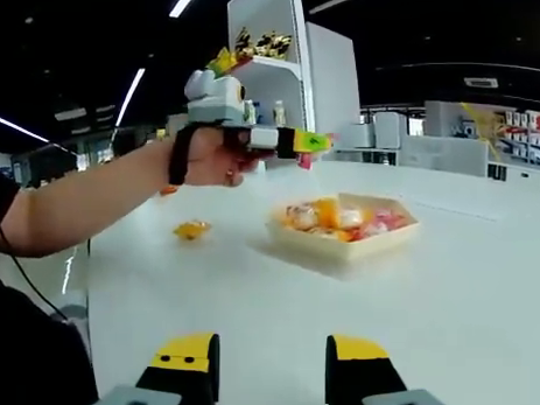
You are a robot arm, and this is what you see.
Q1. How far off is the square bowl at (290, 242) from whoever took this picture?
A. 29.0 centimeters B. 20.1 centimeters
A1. A.

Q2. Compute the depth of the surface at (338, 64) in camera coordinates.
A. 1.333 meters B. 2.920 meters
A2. B.

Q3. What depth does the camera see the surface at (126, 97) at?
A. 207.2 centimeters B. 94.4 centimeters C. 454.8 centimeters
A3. C.

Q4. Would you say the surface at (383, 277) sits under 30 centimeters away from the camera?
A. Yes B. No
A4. A.

